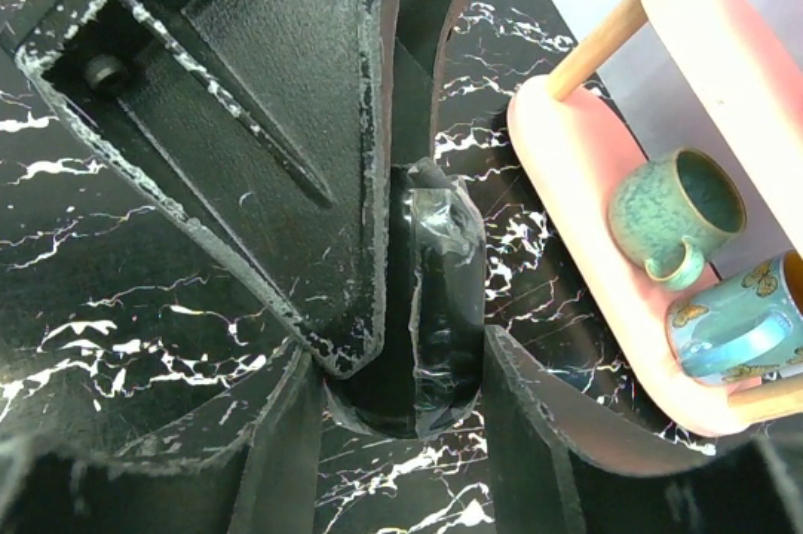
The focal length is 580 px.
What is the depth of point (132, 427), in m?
0.312
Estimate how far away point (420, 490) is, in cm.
37.6
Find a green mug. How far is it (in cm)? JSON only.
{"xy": [677, 208], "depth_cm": 48.3}
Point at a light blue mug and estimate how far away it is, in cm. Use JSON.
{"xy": [763, 321], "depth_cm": 43.1}
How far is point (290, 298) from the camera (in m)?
0.115
